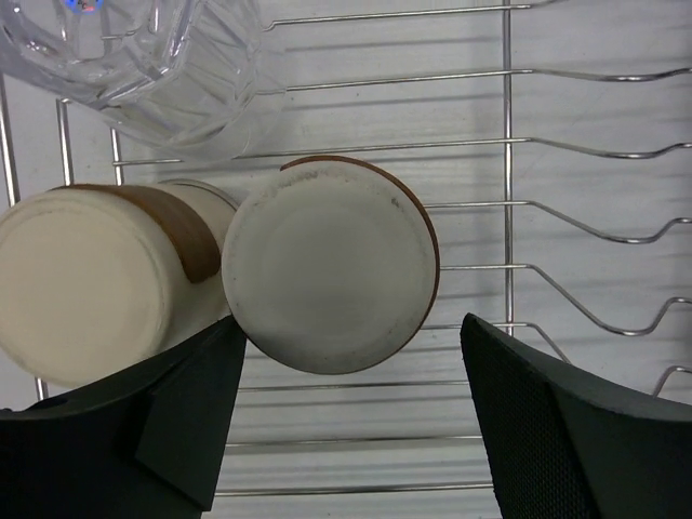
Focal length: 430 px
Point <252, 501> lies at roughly 25.7 cm from the camera.
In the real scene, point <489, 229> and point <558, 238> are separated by 3.8 cm, point to point.
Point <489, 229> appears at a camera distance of 23.2 cm.
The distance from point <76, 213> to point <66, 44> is 4.7 cm.
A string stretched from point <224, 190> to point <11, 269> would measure 11.8 cm.
